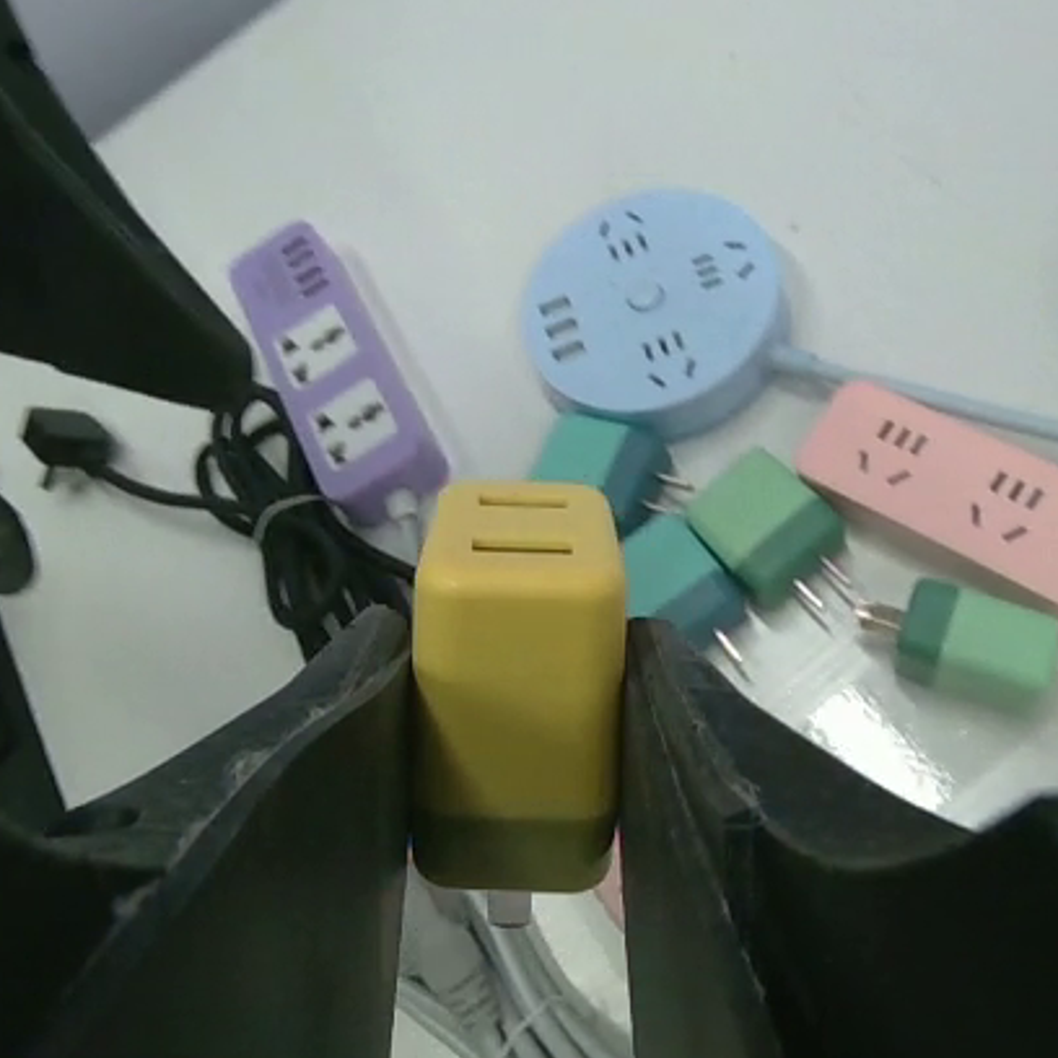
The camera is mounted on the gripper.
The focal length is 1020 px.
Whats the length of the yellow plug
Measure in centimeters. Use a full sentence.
Judging from the image, the yellow plug is about 5cm long.
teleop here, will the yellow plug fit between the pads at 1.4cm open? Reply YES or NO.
NO.
